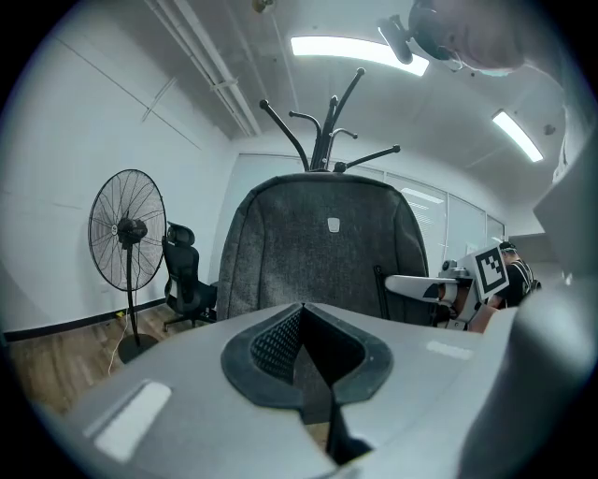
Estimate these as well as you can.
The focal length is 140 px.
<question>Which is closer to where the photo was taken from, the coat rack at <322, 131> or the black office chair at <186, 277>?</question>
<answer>The coat rack sits closer.</answer>
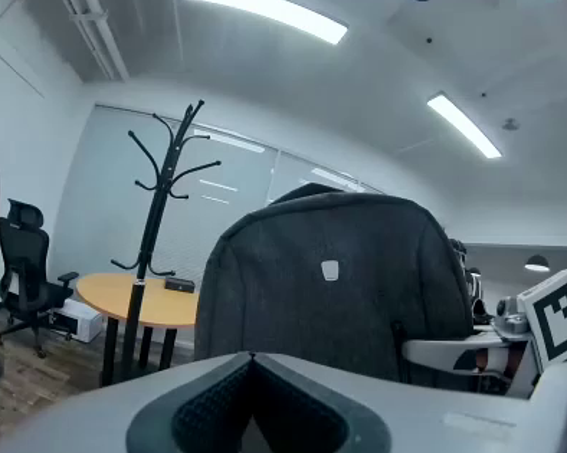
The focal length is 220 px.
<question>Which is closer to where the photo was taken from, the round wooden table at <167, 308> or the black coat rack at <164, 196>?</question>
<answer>The black coat rack sits closer.</answer>
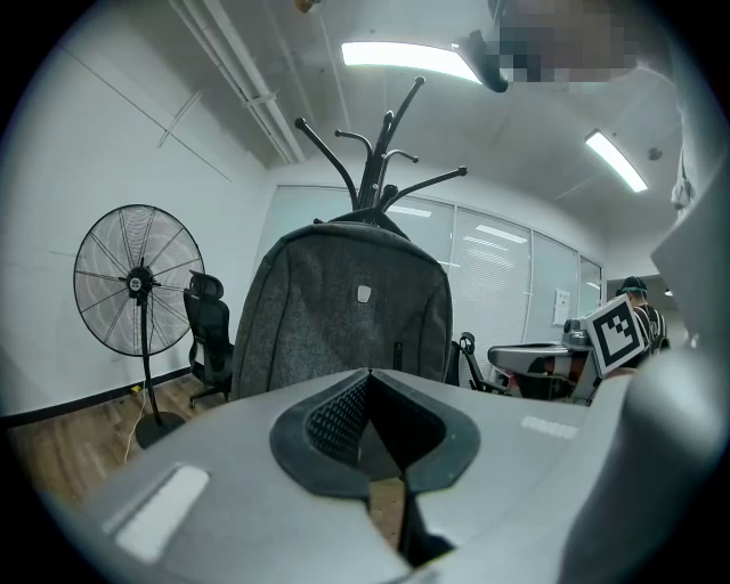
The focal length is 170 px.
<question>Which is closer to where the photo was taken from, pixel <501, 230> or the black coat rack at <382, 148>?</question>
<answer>The black coat rack at <382, 148> sits closer.</answer>
